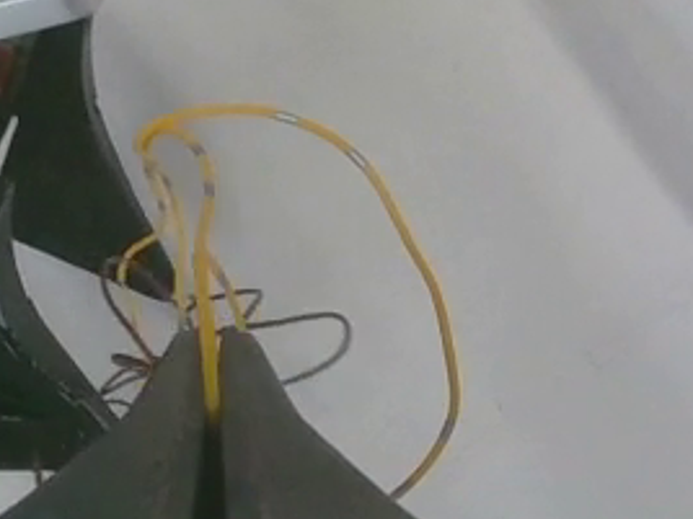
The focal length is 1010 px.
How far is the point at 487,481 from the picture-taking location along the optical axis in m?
0.43

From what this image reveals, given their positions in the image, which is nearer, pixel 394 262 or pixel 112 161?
pixel 112 161

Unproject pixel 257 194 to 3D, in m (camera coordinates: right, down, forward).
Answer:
(-0.042, -0.030, 0.463)

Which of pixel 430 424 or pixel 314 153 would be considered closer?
pixel 430 424

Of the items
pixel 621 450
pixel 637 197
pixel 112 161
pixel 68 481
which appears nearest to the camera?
pixel 68 481

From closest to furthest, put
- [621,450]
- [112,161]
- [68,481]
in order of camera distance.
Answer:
[68,481], [112,161], [621,450]

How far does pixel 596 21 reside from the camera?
0.48 metres

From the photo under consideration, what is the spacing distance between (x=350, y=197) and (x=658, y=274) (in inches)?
5.36

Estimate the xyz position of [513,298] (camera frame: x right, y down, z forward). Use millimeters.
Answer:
(71, 17, 450)

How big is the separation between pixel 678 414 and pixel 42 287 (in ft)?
0.92

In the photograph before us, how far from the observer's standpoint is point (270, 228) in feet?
1.50

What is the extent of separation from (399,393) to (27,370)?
0.20 meters

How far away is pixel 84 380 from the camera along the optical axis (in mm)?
293

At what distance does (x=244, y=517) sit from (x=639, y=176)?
40.8cm

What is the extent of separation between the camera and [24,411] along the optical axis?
28.5 centimetres

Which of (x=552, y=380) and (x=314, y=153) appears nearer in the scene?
(x=552, y=380)

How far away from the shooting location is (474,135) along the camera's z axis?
47.0cm

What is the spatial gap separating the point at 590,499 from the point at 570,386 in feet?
0.15

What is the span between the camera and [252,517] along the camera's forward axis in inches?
3.25

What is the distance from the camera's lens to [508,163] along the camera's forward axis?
0.47 m

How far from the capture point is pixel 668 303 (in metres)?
0.45

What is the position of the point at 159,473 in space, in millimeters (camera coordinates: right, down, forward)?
(-17, 20, 92)

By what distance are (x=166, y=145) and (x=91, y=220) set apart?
0.11 meters
